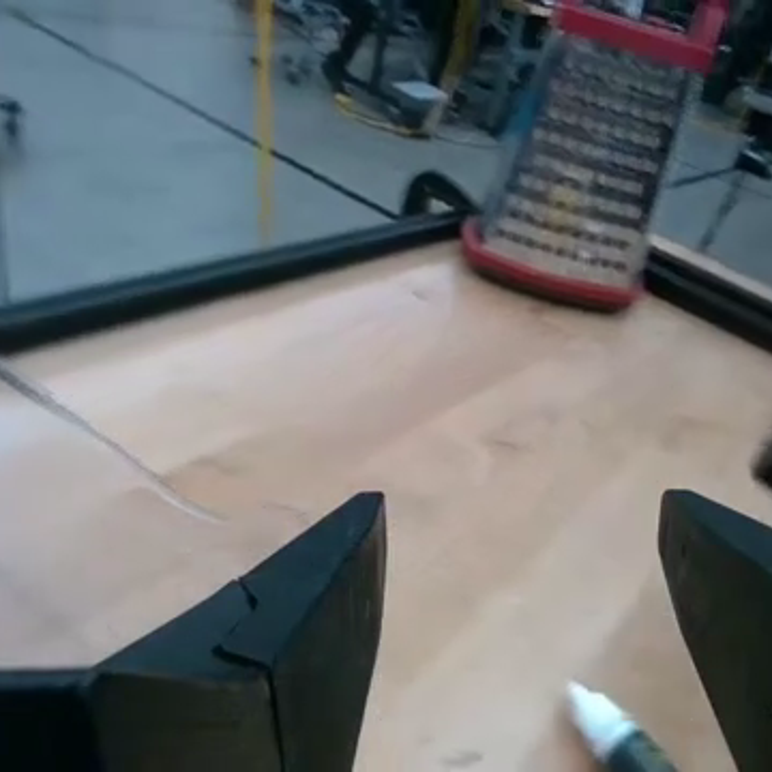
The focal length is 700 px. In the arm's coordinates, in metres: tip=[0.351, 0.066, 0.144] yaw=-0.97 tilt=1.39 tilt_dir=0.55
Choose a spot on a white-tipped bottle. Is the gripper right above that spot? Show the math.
White-tipped bottle: at (616, 736)
Going straight down, the gripper lands: below the picture
Offset right in the picture ≈ 0.086 m
Offset up in the picture ≈ 0.060 m
Picture right, in the arm's axes = (cos(yaw), sin(yaw)) = (cos(-0.97), sin(-0.97)) = (0.565, -0.825)
Picture up, in the arm's axes = (-sin(yaw), cos(yaw)) = (0.825, 0.565)
Move = offset right * picture right + offset up * picture up = 0.086 * (0.565, -0.825) + 0.060 * (0.825, 0.565) = (0.098, -0.037) m
New position = tip + move = (0.351, 0.066) + (0.098, -0.037) = (0.449, 0.029) m
Length of the move = sqrt(0.098^2 + (-0.037)^2) = 0.105 m
Lined up (within 0.02 m)? 0.105 >= 0.02, so no
